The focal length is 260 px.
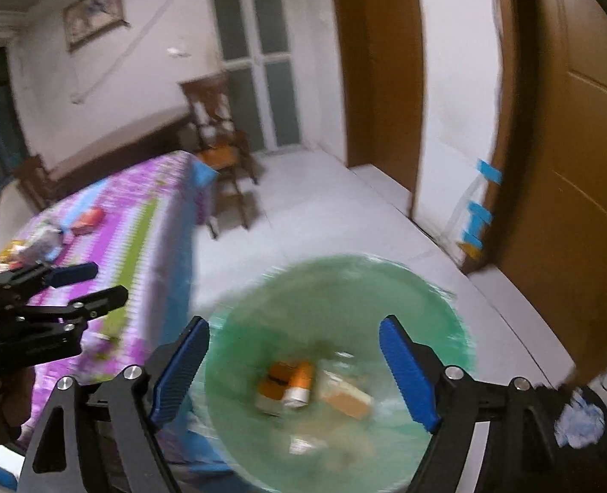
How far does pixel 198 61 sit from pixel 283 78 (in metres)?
0.821

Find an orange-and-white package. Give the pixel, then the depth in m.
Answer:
[291,383], 0.308 m

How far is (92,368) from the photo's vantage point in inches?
6.99

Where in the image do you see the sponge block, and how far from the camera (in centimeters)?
(348, 402), 29.2 centimeters

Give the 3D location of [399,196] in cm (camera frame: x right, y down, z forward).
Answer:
(68.1, -35.7, 176.4)

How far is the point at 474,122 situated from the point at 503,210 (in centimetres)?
41.7

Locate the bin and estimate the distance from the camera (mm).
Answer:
(338, 299), 308 mm

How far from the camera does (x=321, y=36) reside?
5.515 ft

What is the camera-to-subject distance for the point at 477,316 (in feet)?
3.164

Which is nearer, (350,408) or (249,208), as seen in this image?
(350,408)

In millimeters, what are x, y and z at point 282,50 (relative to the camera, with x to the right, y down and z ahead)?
(-173, -1819, 1941)

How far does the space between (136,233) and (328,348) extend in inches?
13.51

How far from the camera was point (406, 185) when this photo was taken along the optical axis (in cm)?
181.9

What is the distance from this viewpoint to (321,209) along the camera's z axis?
1.721 meters

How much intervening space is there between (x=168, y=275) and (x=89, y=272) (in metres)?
0.138

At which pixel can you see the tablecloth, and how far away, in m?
(124, 235), 0.358 m

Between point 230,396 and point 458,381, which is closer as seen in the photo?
point 458,381

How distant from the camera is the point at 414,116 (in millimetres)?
1437

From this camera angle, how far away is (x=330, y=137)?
7.557 ft

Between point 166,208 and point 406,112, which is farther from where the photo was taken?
point 406,112

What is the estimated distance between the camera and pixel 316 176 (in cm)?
209.7
